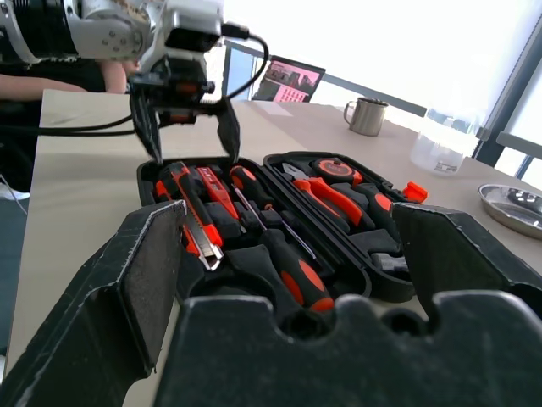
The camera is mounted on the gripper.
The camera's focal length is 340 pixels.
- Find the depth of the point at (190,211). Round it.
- 30 centimeters
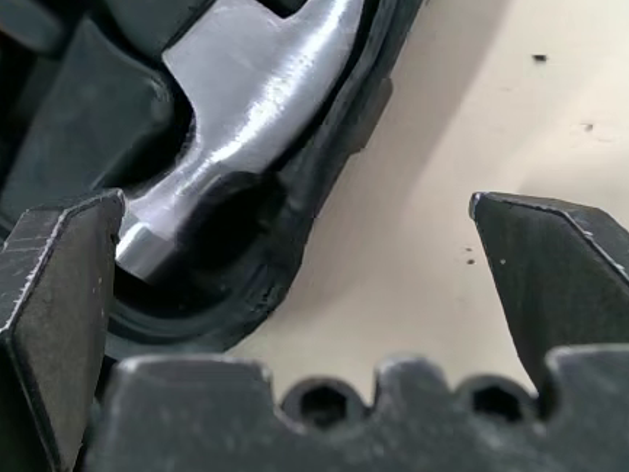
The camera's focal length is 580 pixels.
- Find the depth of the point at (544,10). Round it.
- 13 centimeters
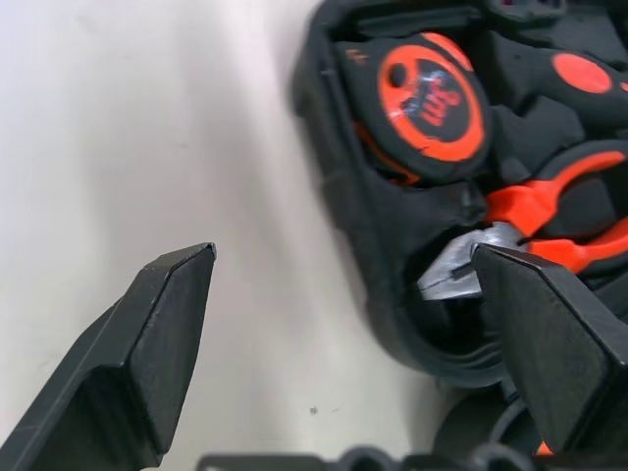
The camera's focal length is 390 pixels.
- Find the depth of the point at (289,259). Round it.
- 13 centimeters
